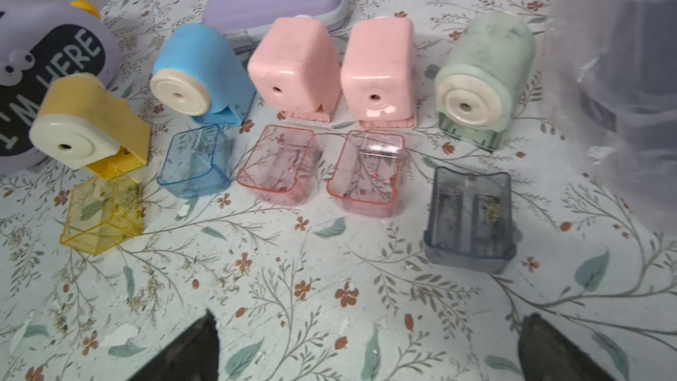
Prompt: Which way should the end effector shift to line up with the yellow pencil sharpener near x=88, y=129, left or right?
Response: Left

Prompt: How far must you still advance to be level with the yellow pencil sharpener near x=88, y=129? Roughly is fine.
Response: 19cm

